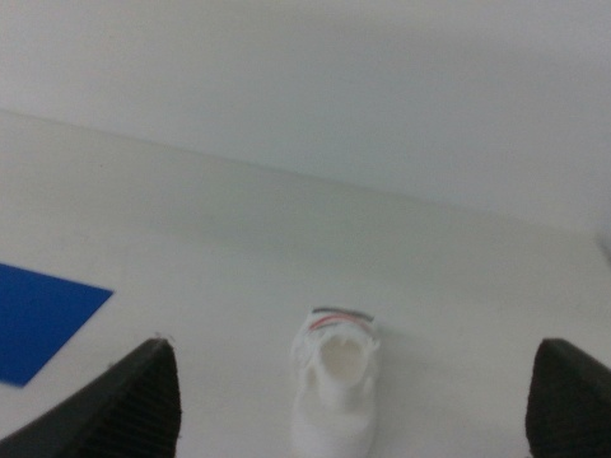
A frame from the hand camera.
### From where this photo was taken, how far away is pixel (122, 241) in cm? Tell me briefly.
Looks like 47.8 centimetres.

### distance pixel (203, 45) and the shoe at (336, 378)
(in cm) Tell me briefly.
Roughly 41.9 centimetres.

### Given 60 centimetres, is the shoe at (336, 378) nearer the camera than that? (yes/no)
yes

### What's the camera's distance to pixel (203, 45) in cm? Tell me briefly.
Maybe 60.2 centimetres.

